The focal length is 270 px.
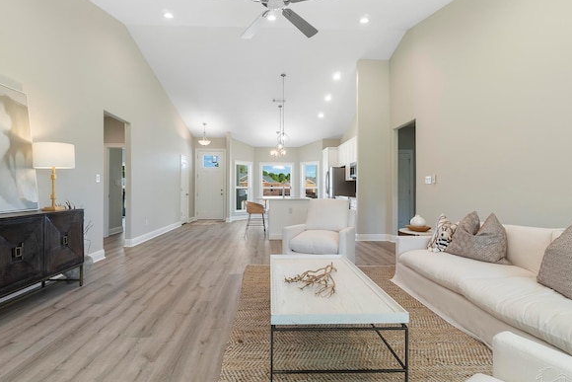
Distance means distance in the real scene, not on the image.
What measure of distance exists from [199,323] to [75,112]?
316 cm

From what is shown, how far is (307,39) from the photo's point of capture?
457cm

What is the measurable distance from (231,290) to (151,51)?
182 inches

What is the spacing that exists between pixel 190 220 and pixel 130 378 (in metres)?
7.07

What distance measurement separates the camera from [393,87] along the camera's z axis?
5150 mm

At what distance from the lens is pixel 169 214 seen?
21.0 feet

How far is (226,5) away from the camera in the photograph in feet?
12.3

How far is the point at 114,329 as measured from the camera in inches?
76.4

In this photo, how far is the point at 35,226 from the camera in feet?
7.33

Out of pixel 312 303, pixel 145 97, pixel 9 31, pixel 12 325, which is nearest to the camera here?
pixel 312 303

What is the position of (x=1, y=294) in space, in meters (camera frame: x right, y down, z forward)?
(-2.12, 0.77, 1.91)

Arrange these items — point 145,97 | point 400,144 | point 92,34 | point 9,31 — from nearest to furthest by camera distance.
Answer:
point 9,31 < point 92,34 < point 145,97 < point 400,144

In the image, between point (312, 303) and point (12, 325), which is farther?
point (12, 325)

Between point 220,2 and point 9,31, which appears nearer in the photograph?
point 9,31

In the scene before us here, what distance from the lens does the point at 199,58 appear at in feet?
16.5

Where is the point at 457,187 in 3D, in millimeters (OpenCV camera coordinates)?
(2243, -52, 3623)

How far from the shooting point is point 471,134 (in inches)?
132

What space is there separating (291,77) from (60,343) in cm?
528

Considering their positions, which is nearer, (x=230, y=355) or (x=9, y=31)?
(x=230, y=355)

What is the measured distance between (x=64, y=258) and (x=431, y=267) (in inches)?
135

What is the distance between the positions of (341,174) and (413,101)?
267cm

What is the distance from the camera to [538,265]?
2097 millimetres

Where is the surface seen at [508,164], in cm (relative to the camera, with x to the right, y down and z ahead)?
(234, -28, 293)
